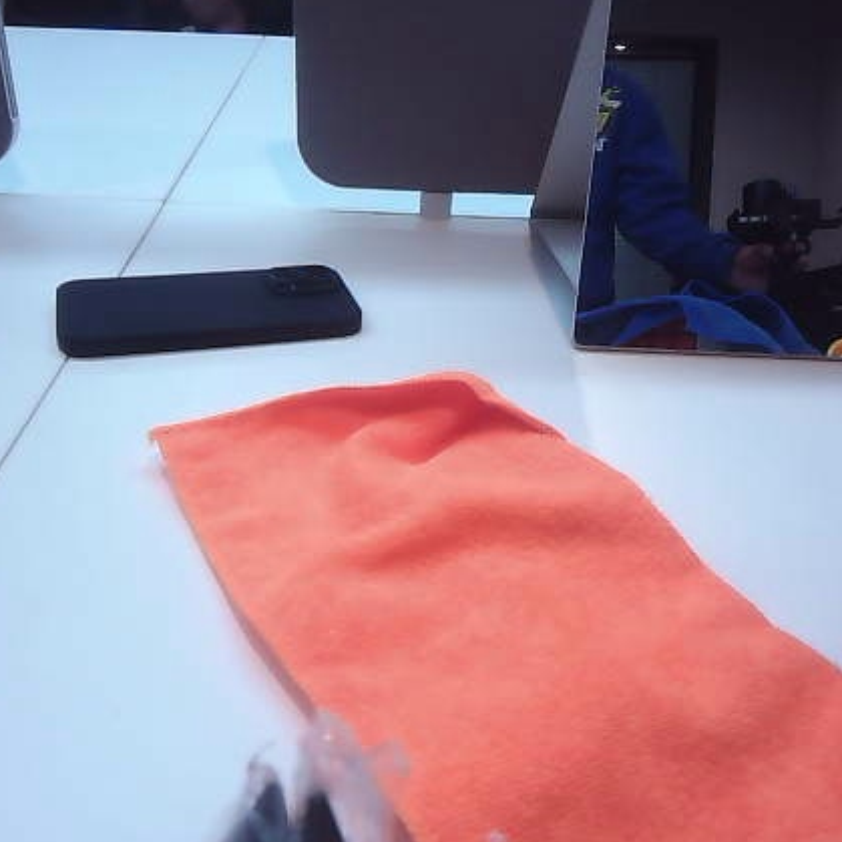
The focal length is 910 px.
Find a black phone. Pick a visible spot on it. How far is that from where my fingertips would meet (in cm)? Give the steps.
Where the fingertips would meet: pixel (289, 823), depth ≈ 9.5 cm
Black phone: pixel (207, 310), depth ≈ 50.0 cm
Ahead = object depth − fingertip depth = 50.0 − 9.5 = 40.5 cm
Right of the fingertips ≈ -8.4 cm
Down from the fingertips ≈ -11.9 cm
Total distance = √(ahead² + right² + down²) = √(40.5² + (-8.4)² + (-11.9)²) = 43.0 cm
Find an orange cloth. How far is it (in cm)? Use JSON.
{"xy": [640, 762], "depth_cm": 24.8}
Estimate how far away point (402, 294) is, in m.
0.554
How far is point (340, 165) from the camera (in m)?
0.653
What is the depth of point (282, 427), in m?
0.397
